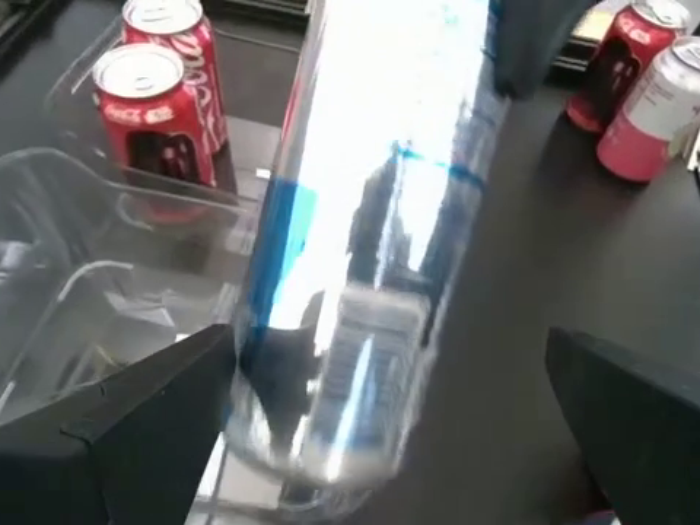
(1) Depth to the point at (x=191, y=455), please.
Solution: about 8 cm
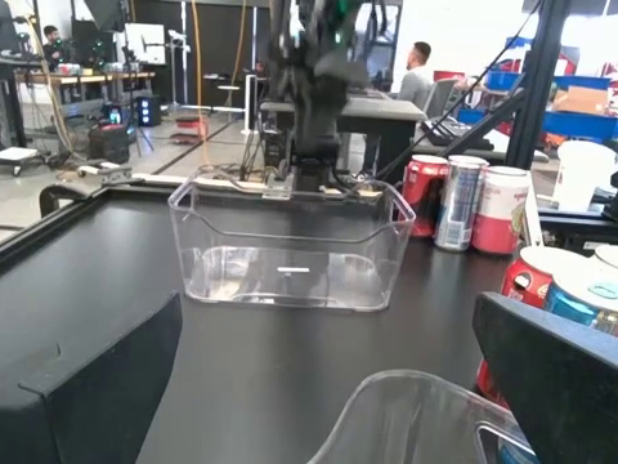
(2) Depth to the point at (x=103, y=365), please.
Solution: about 7 cm
